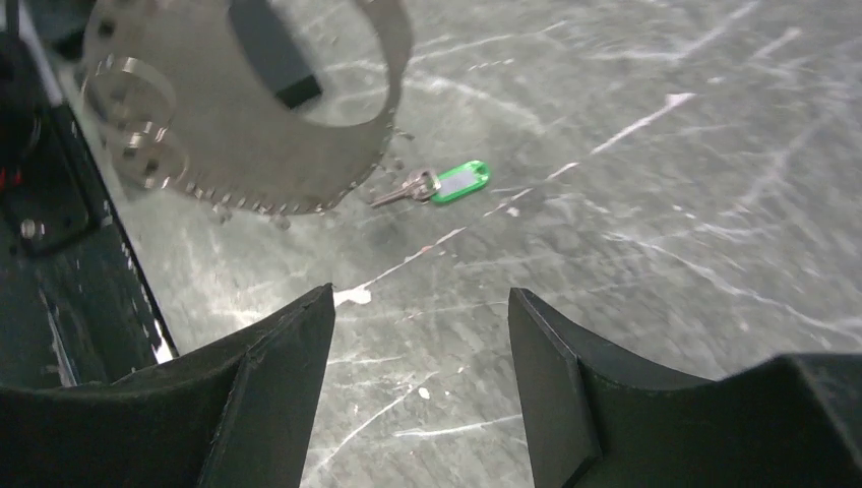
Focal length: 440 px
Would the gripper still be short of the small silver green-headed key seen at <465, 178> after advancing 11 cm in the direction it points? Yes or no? yes
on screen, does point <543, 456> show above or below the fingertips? In the photo, point <543, 456> is below the fingertips.
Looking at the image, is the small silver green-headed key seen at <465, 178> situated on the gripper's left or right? To grasp the small silver green-headed key seen at <465, 178>, the jaws have to slide right.
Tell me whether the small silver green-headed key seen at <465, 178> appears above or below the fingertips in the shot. In the shot, the small silver green-headed key seen at <465, 178> is above the fingertips.
